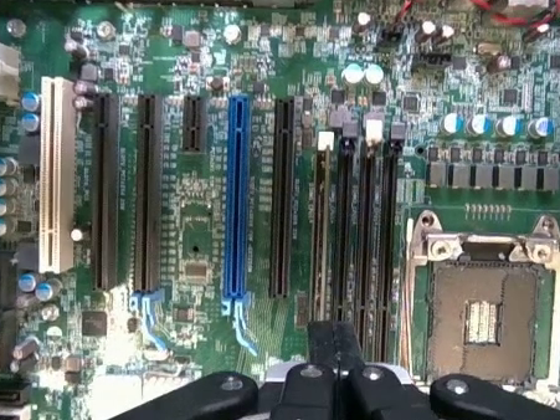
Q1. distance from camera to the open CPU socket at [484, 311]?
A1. 226 mm

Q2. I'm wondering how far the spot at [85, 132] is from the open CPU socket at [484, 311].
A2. 202 mm

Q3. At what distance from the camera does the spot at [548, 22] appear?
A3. 215 mm

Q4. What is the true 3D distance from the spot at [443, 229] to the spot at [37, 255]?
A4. 185 mm

